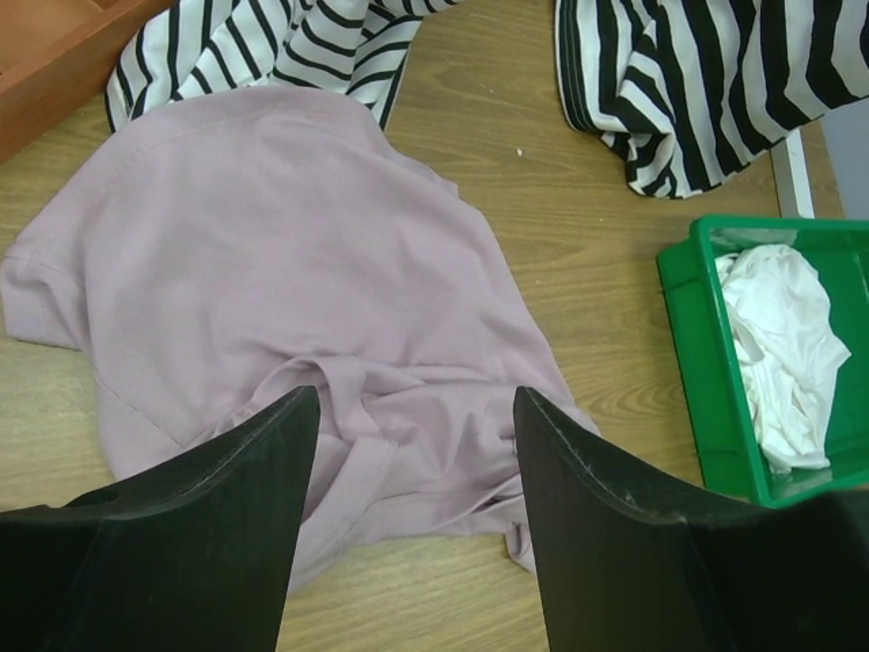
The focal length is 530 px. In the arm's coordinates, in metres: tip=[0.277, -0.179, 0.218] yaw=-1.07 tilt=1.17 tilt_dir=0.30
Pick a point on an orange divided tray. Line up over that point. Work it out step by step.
Orange divided tray: pixel (61, 46)
Where the gripper would land: (288, 438)
Gap right in the image: about -0.136 m
Gap up in the image: about 0.192 m
Image right, in the arm's axes = (cos(yaw), sin(yaw)) = (cos(-1.07), sin(-1.07)) = (0.480, -0.877)
Image up, in the arm's axes = (-sin(yaw), cos(yaw)) = (0.877, 0.480)
Move = gap right * image right + gap up * image up = -0.136 * (0.480, -0.877) + 0.192 * (0.877, 0.480) = (0.103, 0.211) m
Goal = tip + move = (0.277, -0.179) + (0.103, 0.211) = (0.380, 0.032) m
Distance to move = sqrt(0.103^2 + 0.211^2) = 0.235 m
Lined up before moving (within 0.02 m)? 0.235 >= 0.02, so no
